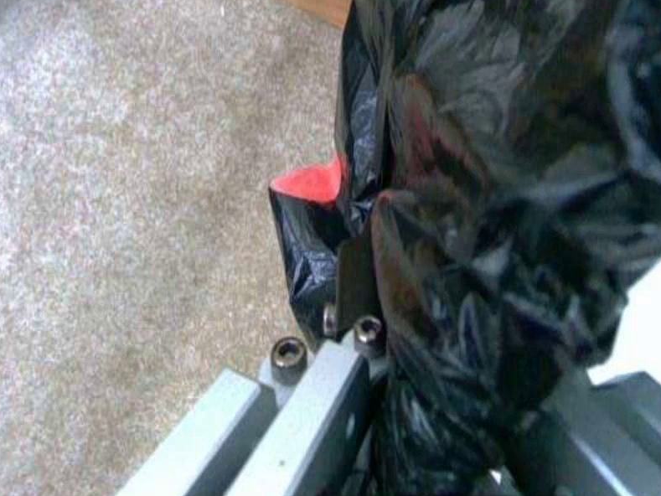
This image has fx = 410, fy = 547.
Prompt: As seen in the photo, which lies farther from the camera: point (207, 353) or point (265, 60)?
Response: Point (265, 60).

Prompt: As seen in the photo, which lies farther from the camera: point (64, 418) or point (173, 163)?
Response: Point (173, 163).

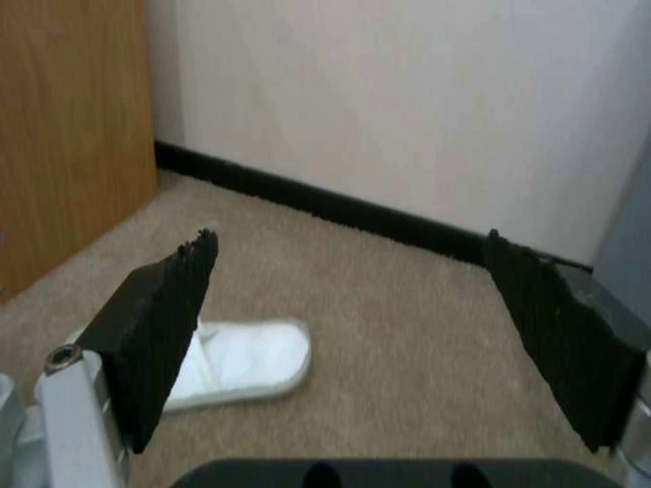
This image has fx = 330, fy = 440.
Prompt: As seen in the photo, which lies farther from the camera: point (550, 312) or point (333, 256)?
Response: Point (333, 256).

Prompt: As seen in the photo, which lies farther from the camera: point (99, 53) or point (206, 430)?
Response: Point (99, 53).

